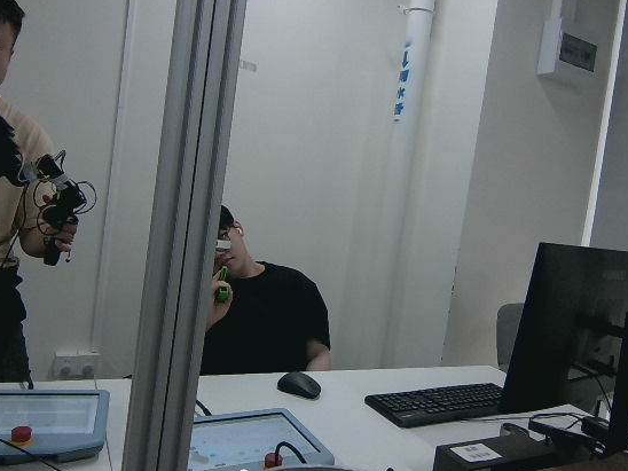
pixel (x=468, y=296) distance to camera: 7.9 feet
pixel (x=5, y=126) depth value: 3.3 feet
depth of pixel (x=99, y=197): 7.6 feet
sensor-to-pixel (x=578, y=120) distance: 8.5 feet
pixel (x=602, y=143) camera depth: 8.9 feet
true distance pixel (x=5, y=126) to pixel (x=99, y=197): 4.4 feet
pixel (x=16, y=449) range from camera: 2.7 feet
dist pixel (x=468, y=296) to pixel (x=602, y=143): 3.7 feet
